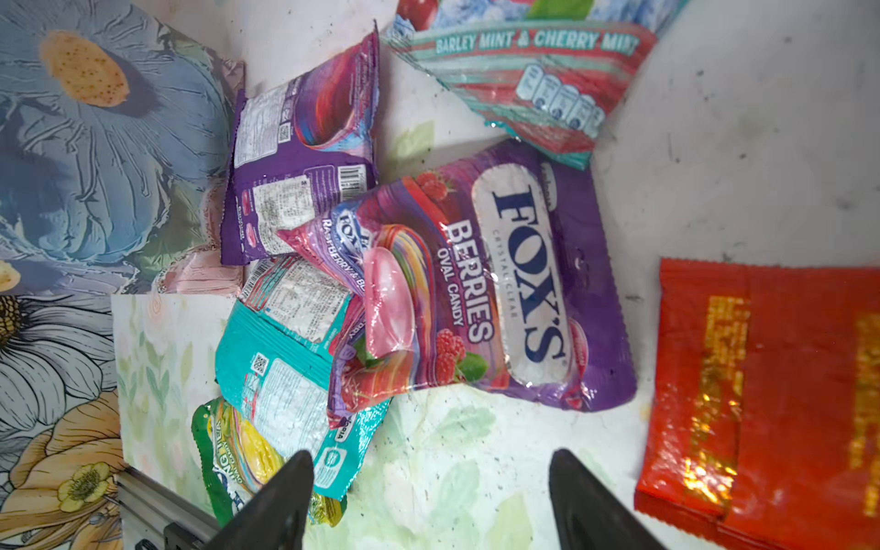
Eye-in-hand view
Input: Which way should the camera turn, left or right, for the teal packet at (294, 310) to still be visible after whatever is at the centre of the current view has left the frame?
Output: left
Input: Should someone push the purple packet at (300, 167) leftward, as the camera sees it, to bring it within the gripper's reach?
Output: no
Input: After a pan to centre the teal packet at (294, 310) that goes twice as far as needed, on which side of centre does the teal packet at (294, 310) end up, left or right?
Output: right
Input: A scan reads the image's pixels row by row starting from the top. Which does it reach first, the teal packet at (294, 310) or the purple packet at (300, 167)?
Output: the purple packet
